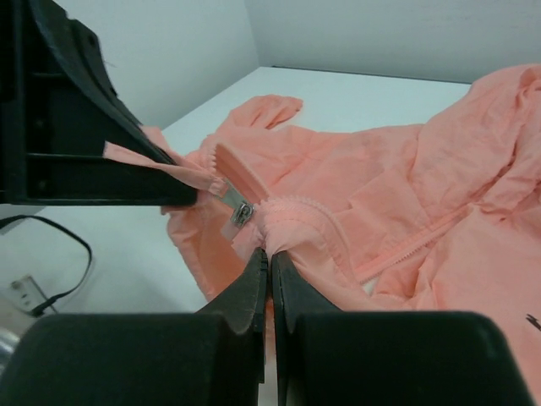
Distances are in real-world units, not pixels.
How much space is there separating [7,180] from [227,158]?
0.350ft

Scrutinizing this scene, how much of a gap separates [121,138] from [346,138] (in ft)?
1.221

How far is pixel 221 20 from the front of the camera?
2.848 ft

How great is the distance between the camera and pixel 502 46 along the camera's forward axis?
0.584 m

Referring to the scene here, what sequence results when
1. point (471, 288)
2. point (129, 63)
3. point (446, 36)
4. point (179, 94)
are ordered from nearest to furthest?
point (471, 288)
point (446, 36)
point (129, 63)
point (179, 94)

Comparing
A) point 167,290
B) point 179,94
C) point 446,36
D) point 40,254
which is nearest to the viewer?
point 167,290

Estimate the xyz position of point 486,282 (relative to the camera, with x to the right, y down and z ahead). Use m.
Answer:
(0.185, 0.068, 0.287)

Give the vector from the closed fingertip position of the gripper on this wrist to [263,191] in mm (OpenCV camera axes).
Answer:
(-4, -31, 36)

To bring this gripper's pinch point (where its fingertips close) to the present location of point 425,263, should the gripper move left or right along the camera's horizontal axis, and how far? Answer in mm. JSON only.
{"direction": "right", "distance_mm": 146}

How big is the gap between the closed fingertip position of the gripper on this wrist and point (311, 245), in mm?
19

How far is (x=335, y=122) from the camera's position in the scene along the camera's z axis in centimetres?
59.4

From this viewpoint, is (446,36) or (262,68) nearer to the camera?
(446,36)

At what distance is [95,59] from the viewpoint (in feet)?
0.646

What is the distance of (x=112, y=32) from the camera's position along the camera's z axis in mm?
683

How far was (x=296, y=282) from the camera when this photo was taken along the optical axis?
101 millimetres

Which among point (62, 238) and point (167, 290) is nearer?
point (167, 290)

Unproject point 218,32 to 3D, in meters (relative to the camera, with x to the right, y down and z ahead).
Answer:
(-0.148, -0.456, 0.872)

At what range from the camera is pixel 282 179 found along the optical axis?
19.02 inches

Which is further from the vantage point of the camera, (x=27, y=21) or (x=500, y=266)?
(x=500, y=266)

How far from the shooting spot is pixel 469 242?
311 millimetres

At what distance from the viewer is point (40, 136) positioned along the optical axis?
0.164 m

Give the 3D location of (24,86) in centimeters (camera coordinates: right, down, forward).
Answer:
(-11.9, -5.6, 15.6)

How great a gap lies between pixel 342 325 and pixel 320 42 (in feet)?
2.966

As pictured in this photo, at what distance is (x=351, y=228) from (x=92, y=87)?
0.266 meters

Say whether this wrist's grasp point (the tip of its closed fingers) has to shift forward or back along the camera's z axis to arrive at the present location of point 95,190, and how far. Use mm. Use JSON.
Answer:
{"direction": "forward", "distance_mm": 24}

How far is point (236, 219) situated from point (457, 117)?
0.428m
